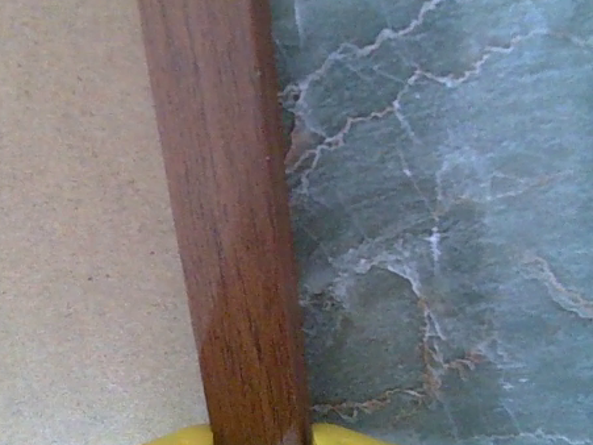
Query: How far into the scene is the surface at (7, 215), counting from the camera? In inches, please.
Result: 3.7 inches
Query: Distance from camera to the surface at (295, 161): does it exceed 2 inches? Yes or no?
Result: yes
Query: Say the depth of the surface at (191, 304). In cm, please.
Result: 8.1 centimetres
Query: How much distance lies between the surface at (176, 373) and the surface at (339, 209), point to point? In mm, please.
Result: 46 millimetres
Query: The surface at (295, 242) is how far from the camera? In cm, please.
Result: 9.0 centimetres
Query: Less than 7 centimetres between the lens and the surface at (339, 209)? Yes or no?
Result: no
